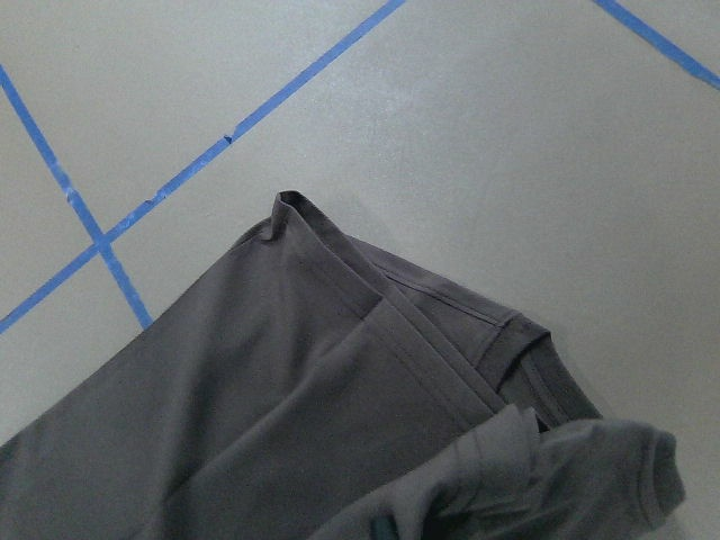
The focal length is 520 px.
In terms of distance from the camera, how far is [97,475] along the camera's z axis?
34.4 centimetres

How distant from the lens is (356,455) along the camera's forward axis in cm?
31.1

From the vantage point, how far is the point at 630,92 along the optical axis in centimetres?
33.8

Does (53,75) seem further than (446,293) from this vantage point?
Yes

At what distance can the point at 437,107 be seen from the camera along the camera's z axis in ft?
1.20

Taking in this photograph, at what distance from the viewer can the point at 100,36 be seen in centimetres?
46.1

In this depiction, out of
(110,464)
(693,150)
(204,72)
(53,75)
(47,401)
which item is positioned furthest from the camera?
(53,75)

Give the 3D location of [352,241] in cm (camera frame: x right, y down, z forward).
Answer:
(-0.6, -1.8, 34.9)

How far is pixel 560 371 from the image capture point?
0.30 meters

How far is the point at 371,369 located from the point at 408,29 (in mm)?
252

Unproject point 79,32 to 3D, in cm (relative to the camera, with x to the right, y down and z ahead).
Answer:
(-25.5, -21.4, 46.8)

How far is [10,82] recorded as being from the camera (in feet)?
1.54

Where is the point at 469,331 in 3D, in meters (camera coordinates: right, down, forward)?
(0.065, 0.038, 0.315)

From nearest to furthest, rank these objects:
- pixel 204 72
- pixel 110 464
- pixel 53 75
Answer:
pixel 110 464
pixel 204 72
pixel 53 75

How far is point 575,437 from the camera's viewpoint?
260 mm

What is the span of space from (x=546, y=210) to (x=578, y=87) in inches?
3.60

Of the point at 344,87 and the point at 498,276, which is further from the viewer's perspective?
the point at 344,87

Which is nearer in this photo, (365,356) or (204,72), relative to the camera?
(365,356)

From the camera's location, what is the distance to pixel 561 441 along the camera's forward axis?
26.1 cm

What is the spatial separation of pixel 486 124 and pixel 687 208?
5.27 inches

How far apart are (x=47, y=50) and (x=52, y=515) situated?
393mm

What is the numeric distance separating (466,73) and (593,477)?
269 millimetres

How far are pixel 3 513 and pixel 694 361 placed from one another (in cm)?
44.5
